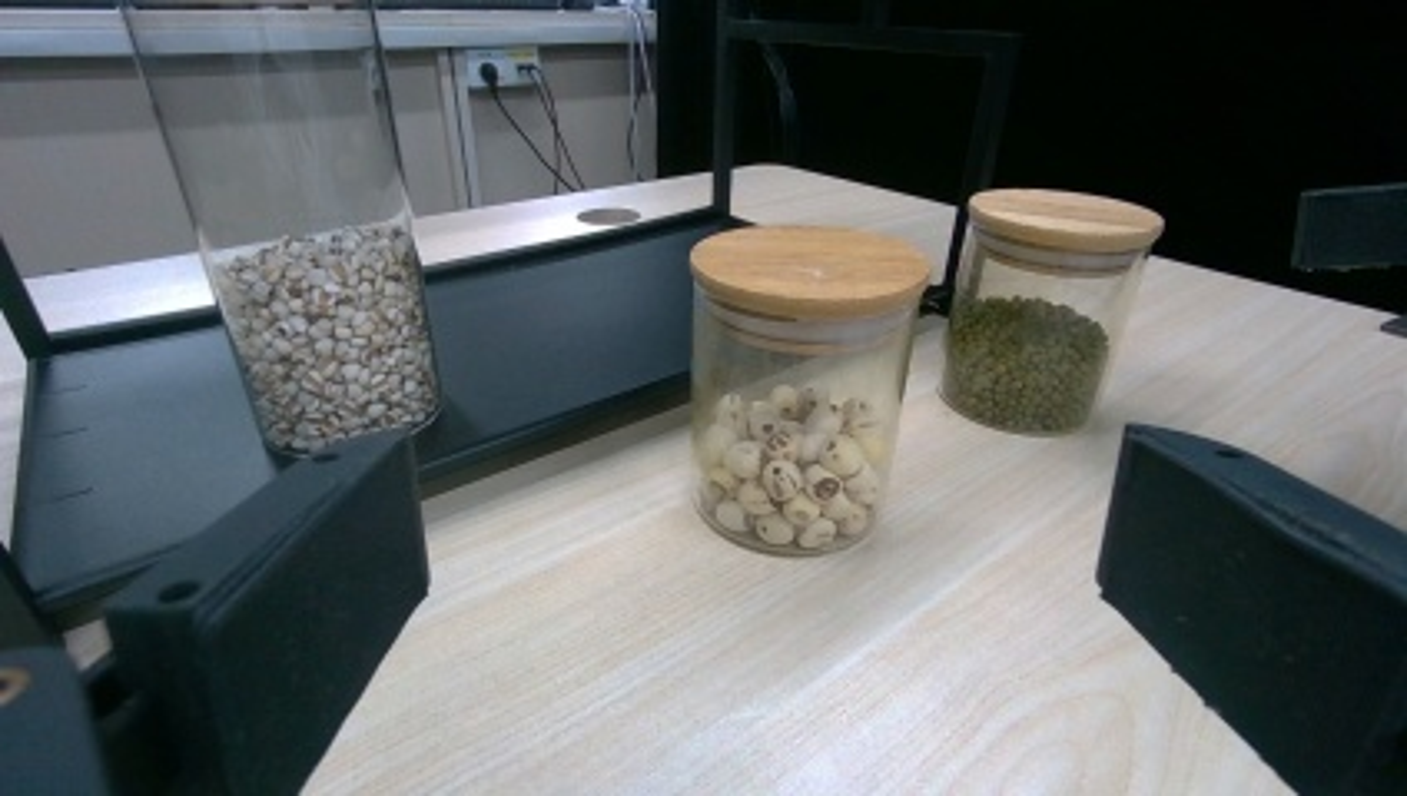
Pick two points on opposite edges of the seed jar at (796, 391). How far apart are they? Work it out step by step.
Real size ≈ 6.2 cm
Endpoints: (695, 391), (904, 391)
Size in the image = 904 - 695 = 209 px
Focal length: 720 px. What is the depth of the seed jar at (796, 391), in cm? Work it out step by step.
Depth = focal length · real size / size in the image = 720 · 6.2 / 209 = 21.4 cm
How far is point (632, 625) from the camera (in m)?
0.199
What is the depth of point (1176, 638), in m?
0.083
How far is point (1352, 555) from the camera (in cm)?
6.3
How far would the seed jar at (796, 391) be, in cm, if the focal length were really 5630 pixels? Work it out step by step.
Depth = focal length · real size / size in the image = 5630 · 6.2 / 209 = 167.0 cm
